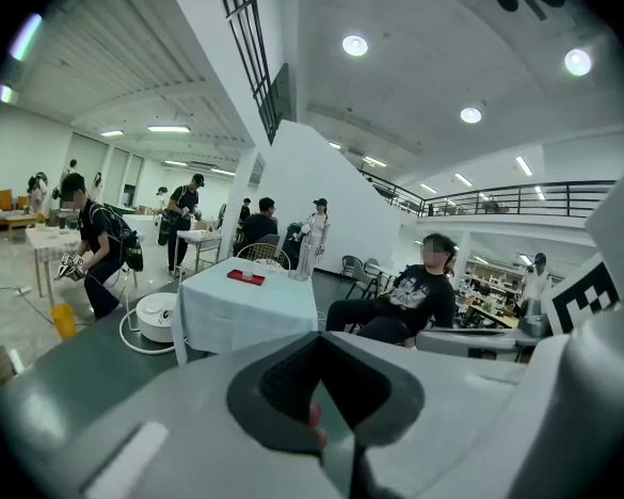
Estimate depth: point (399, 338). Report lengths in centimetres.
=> 93.5 centimetres
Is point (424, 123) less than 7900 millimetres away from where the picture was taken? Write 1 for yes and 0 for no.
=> 1
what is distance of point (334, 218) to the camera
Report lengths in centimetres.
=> 395.0 centimetres
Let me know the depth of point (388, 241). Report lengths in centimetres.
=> 412.8 centimetres
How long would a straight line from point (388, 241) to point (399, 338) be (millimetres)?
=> 3623 millimetres
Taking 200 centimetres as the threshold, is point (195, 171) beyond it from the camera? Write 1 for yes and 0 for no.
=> 1
